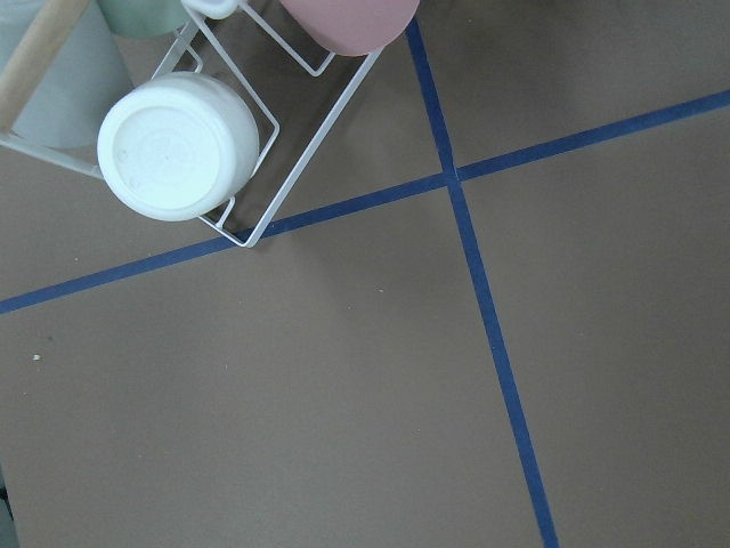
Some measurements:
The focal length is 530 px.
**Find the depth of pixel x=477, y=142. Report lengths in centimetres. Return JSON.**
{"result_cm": 36.1}

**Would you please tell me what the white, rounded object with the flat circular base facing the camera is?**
It looks like an upside-down white cup or small bowl.

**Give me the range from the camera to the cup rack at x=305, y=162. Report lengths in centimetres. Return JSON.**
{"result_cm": 37.5}

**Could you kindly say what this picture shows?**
It shows a view from above of a white wire rack with dishes on a grey-brown surface marked with blue lines.

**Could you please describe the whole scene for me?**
A white wire rack holding several pieces of cookware or tableware sits at the top left, with white, pink and pale green items partly in view. The rest of the picture is mostly a plain grey-brown surface crossed by dark blue lines.

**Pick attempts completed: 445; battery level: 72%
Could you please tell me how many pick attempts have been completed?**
445 pick attempts.

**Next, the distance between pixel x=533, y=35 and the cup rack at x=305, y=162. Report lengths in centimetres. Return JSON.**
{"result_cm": 17.6}

